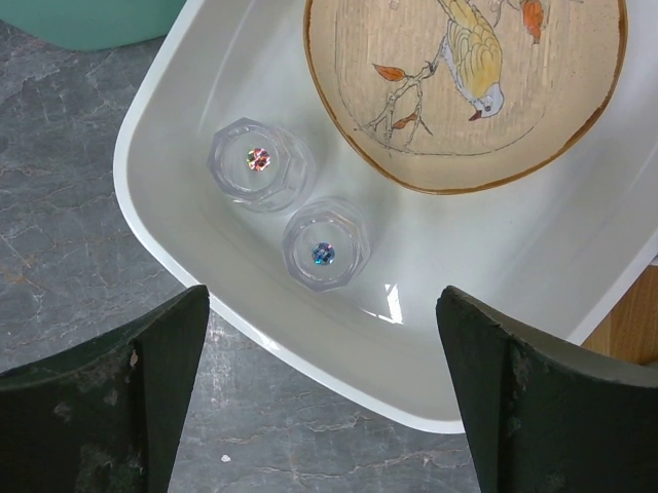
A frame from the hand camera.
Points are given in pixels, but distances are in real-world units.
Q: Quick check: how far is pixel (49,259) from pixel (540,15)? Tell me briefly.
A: Best guess: 39.5 centimeters.
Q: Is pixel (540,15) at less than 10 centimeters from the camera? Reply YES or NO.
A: NO.
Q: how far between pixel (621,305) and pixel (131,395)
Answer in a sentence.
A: That's roughly 31.9 centimeters.
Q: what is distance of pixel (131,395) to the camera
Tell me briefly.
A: 9.1 centimeters.
